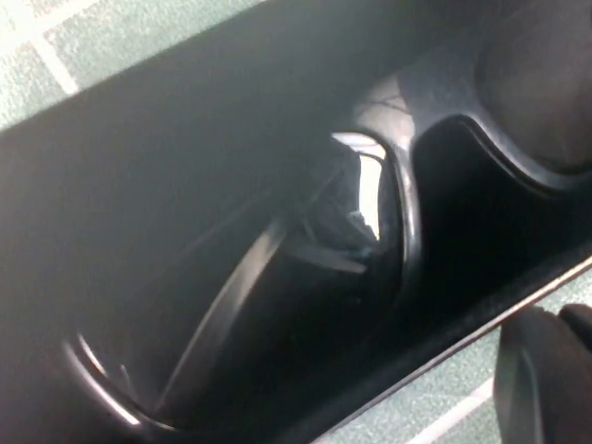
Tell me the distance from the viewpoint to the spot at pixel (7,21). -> About 0.197 m
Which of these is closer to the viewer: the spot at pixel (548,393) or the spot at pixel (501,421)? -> The spot at pixel (548,393)
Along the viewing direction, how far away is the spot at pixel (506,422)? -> About 0.107 m
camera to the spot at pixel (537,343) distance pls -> About 0.096 m
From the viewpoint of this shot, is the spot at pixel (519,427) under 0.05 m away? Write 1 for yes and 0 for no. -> 0
